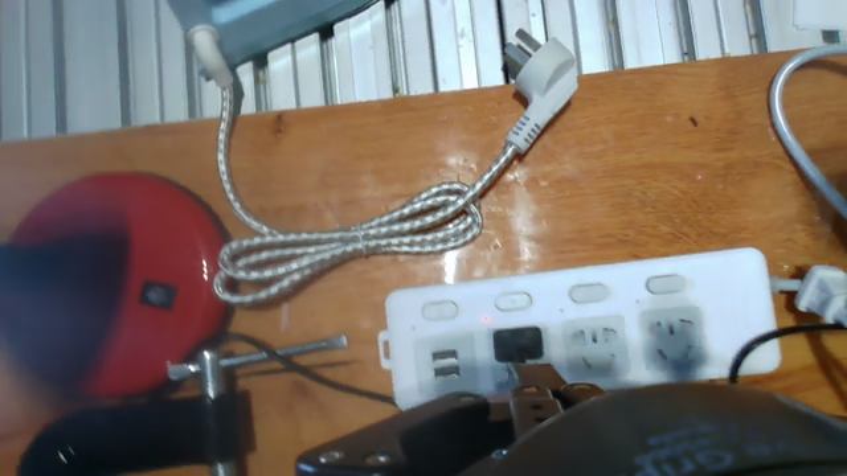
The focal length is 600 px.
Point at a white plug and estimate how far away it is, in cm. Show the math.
Pixel: (822, 295)
Opposite edges: (821, 266), (821, 315)
Size in the image = 315 - 266 = 49 px
Actual size ≈ 2.7 cm
Depth = focal length × actual size / size in the image = 600 × 2.7 / 49 = 33.1 cm
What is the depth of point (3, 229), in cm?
38.6
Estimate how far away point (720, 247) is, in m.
0.363
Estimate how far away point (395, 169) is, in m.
0.378
